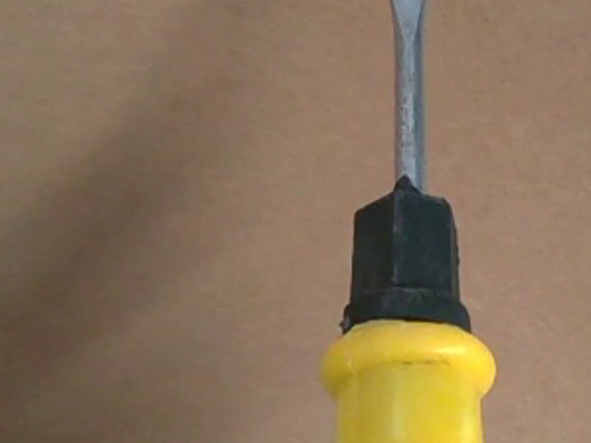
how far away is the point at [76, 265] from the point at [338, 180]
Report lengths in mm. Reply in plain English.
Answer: Straight-line distance, the point at [338, 180] to the point at [76, 265]: 49 mm.
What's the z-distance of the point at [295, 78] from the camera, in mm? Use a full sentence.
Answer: The z-distance from the camera to the point at [295, 78] is 159 mm.
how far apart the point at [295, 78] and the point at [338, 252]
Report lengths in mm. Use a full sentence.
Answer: The direct distance between the point at [295, 78] and the point at [338, 252] works out to 33 mm.
